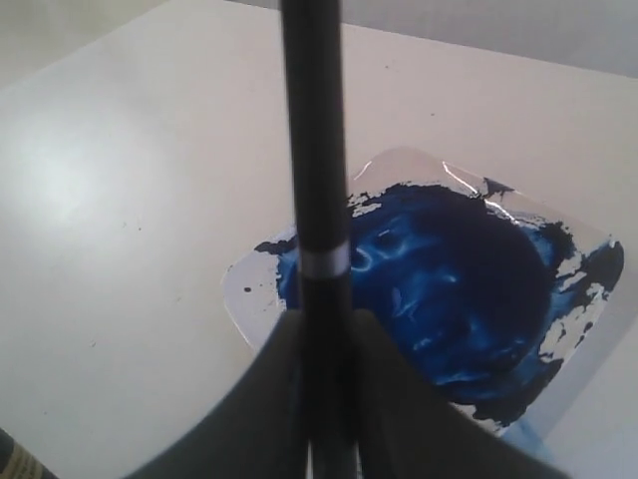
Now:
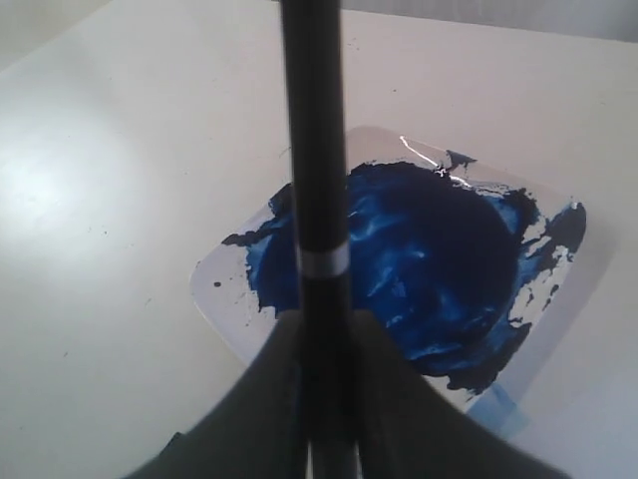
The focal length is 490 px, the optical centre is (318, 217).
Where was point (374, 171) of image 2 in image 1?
[408, 192]
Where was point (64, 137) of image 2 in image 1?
[105, 133]
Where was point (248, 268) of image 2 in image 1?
[278, 277]
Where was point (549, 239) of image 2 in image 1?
[584, 275]
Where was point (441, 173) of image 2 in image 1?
[477, 200]
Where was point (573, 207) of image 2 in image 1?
[611, 245]
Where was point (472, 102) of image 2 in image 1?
[511, 131]
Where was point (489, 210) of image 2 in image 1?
[524, 240]
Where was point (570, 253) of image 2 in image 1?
[606, 292]
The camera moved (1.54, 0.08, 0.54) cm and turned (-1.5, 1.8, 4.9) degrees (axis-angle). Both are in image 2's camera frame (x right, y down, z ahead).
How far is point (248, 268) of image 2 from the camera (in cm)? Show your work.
Same point in image 1: (278, 277)
Lens distortion: small
Without the rotation = (278, 277) rotated by (1.5, -1.8, -4.9) degrees = (267, 268)
Shift in x = 267 - 248 = 19 px
Pixels from centre = 267 - 318 = -51 px
Depth = (focal length * move right - pixels from centre * move ahead) / shift = (490 * 1.54 - (-51) * 0.54) / 19 = (754.6 - (-27.54)) / 19 = 782.14 / 19 = 41.2 cm
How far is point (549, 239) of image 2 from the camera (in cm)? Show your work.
Same point in image 1: (584, 275)
Lens distortion: small
Without the rotation = (584, 275) rotated by (1.5, -1.8, -4.9) degrees = (567, 239)
Shift in x = 567 - 549 = 18 px
Pixels from centre = 567 - 318 = 249 px
Depth = (focal length * move right - pixels from centre * move ahead) / shift = (490 * 1.54 - 249 * 0.54) / 18 = (754.6 - 134.46) / 18 = 620.14 / 18 = 34.5 cm
